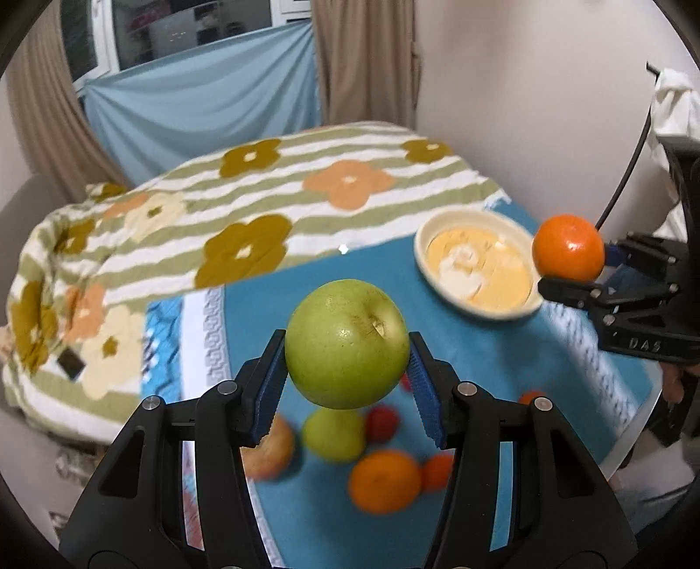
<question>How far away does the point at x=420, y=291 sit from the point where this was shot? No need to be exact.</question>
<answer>33 cm.</answer>
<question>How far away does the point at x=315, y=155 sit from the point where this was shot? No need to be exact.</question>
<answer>96 cm.</answer>
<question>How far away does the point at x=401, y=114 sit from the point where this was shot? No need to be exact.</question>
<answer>134 cm.</answer>
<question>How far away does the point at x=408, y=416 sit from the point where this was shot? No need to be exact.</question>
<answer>23 cm.</answer>
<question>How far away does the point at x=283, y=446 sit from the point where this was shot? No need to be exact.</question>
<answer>17 cm.</answer>
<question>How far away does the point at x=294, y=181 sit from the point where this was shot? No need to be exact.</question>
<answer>84 cm.</answer>
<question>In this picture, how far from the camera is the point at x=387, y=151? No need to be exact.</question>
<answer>98 cm.</answer>
